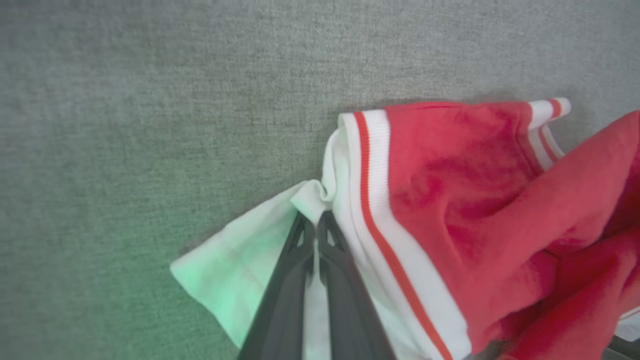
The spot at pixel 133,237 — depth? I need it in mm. 78
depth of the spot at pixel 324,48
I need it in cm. 8.8
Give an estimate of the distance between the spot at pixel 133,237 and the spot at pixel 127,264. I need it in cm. 1.0
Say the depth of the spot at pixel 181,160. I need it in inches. 3.1
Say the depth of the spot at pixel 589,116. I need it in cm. 13.5
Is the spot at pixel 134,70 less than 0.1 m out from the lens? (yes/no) Yes.
